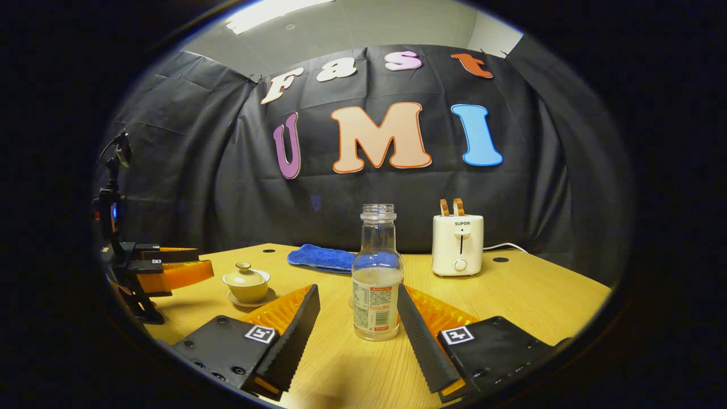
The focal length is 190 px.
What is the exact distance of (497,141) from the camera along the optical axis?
1.646 feet

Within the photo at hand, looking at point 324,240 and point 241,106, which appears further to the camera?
point 241,106

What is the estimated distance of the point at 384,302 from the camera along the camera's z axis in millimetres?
160

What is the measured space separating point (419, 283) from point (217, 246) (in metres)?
1.088

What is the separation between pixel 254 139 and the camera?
82.9 centimetres

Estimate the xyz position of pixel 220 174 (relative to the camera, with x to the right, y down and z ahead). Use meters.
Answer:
(-0.881, -0.244, 0.830)

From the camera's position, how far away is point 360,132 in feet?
2.116

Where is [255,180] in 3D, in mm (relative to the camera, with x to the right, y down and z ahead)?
(-569, -171, 811)

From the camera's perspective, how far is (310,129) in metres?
0.724

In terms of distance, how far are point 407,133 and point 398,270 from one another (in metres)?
0.586

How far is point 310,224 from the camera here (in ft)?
2.434

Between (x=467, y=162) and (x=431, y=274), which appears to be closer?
(x=431, y=274)

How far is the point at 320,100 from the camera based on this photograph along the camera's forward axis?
0.721 meters

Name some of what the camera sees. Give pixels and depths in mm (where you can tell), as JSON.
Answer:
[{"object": "teacup", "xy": [246, 282], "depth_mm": 224}, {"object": "table", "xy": [539, 289]}, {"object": "water bottle", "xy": [376, 278]}]

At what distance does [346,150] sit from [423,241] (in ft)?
1.576

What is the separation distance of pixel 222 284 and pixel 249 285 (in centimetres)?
16.2

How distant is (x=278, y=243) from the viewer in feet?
2.638

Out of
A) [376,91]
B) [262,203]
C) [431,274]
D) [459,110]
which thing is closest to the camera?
[431,274]
